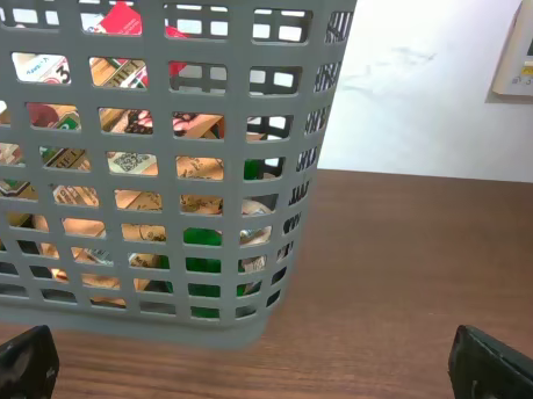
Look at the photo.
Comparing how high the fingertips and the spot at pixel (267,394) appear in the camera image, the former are higher.
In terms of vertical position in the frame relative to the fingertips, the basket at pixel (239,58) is further up.
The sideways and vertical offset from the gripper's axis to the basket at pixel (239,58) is 0.3 inches to the left and 2.4 inches up.
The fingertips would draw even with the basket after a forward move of 4.0 inches.
